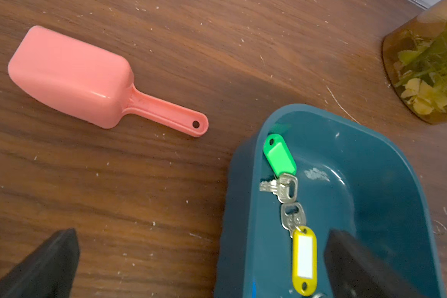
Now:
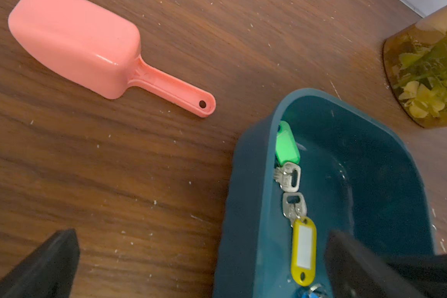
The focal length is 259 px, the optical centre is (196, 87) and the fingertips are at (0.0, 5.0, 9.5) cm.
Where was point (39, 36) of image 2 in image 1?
[37, 79]
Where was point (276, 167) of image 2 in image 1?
[272, 180]
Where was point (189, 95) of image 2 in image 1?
[182, 117]
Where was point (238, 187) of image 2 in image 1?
[232, 203]
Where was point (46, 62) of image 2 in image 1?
[45, 101]
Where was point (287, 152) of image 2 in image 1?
[283, 163]
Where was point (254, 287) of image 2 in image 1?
[243, 296]
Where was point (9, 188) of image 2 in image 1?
[17, 220]
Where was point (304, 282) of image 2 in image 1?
[306, 292]
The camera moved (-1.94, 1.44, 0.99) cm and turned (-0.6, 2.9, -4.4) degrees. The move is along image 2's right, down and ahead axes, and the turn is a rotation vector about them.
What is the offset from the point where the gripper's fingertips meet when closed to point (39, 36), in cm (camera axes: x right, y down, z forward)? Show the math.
Match in image 1: (37, 79)
Lens distortion: small, but non-square pixels can throw off triangulation
Estimated depth ≈ 15.8 cm
Right of the camera ≈ -9.5 cm
Down from the camera ≈ -2.9 cm
From the fingertips = (right, down, depth) - fingertips = (-9.5, -2.9, 15.8) - (0.0, 5.0, 9.5) = (-9.5, -7.9, 6.3) cm
Would closing now pinch that exact spot? no
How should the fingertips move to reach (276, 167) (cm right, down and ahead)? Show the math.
Match in image 1: (272, 180)
Lens distortion: small
Corrected for the turn = (272, 180) rotated by (0.6, -2.9, 4.4) degrees = (251, 181)
Disparity in x = 251 - 276 = -25 px
Pixels from centre = 251 - 196 = 55 px
Depth = (focal length * move right - pixels from centre * move ahead) / disparity = (259 * (-1.94) - 55 * 0.99) / (-25) = (-502.46 - 54.45) / (-25) = -556.91 / (-25) = 22.3 cm
Right of the camera ≈ 6.9 cm
Down from the camera ≈ 6.4 cm
From the fingertips = (right, down, depth) - fingertips = (6.9, 6.4, 22.3) - (0.0, 5.0, 9.5) = (6.9, 1.4, 12.8) cm
Would closing now pinch that exact spot? no
